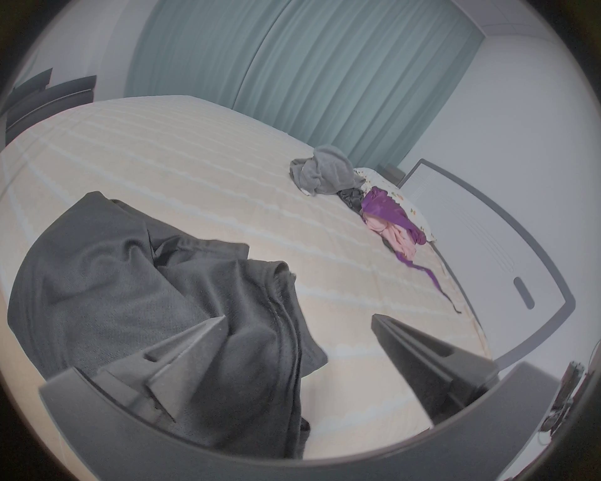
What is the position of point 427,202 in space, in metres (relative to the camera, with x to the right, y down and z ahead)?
(0.889, -0.267, 0.940)

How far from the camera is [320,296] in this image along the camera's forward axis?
0.208m

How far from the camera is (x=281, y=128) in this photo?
1.319 metres

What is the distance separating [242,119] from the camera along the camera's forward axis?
81.5 cm

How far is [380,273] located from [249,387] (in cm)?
31.5

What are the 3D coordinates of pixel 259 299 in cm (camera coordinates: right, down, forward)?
(-3.8, 5.6, 14.8)

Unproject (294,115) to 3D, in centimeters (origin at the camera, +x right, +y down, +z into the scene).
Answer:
(-4.9, -113.0, 123.9)

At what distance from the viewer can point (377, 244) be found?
0.423 meters

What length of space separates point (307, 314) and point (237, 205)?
7.71 inches

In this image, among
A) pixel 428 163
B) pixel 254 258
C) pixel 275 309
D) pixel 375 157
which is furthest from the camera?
pixel 375 157

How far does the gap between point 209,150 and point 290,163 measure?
27.2 cm

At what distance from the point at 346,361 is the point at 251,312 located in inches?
4.88

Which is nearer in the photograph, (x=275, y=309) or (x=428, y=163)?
(x=275, y=309)

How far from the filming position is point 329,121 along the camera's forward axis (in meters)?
1.254

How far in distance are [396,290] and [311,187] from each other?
1.040 ft

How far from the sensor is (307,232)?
295mm

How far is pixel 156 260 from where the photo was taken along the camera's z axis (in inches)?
4.69

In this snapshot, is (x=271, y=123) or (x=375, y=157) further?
(x=375, y=157)

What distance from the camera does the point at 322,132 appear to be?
4.369 feet

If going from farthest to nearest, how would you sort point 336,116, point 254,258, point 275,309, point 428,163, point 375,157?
point 375,157, point 336,116, point 428,163, point 254,258, point 275,309

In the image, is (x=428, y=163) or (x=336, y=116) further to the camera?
(x=336, y=116)

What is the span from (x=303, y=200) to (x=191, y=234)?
10.32 inches

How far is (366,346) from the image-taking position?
0.181 m
